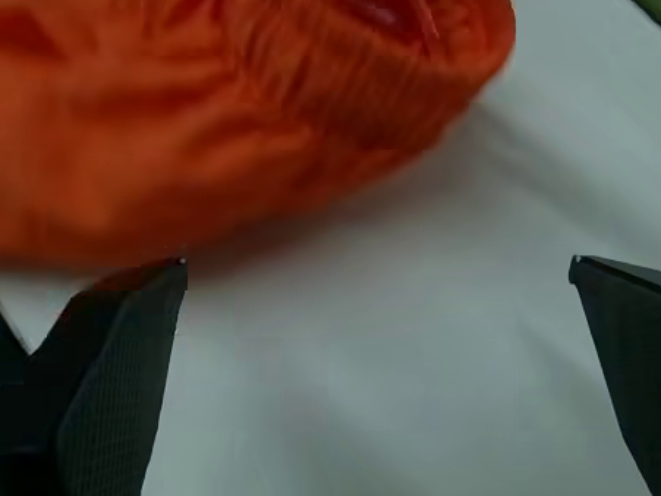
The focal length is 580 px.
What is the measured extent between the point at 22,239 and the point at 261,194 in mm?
60

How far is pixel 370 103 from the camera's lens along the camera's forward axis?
0.13 metres

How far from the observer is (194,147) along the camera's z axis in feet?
0.46

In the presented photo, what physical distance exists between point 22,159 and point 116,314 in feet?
0.29

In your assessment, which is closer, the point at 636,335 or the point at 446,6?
the point at 636,335

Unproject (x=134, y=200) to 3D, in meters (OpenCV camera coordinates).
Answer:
(-0.047, -0.011, 0.137)

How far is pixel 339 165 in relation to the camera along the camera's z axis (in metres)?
0.15

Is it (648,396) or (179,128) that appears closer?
(648,396)

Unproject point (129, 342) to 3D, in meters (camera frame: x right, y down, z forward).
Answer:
(-0.026, 0.012, 0.074)

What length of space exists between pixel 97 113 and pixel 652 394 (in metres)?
0.13

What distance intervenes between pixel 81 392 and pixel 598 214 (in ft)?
0.51

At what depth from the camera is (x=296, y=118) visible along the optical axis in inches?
5.47

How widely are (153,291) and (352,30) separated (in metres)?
0.07

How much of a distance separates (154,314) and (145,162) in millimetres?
64

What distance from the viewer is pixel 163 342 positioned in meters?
0.09

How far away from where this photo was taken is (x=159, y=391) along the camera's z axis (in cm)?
8.7

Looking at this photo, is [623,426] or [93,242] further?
[93,242]

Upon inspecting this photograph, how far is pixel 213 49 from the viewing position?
14.5 cm

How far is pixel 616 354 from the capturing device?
3.60 inches

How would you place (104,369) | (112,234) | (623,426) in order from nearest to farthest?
1. (104,369)
2. (623,426)
3. (112,234)

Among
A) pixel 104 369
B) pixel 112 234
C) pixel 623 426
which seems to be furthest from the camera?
pixel 112 234

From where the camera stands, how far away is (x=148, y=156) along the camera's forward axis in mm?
138

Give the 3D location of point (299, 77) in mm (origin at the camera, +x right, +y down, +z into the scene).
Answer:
(-7, -39, 132)
